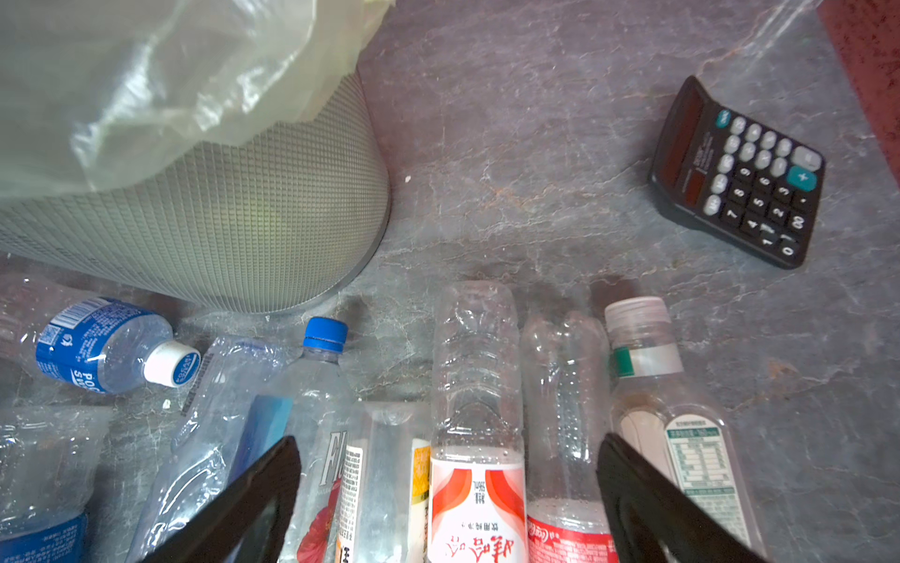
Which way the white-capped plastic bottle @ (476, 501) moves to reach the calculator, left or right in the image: right.
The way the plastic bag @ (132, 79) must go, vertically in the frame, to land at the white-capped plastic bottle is down.
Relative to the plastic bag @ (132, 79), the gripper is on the right.
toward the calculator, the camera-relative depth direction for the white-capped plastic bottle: farther
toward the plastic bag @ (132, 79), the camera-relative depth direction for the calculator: closer
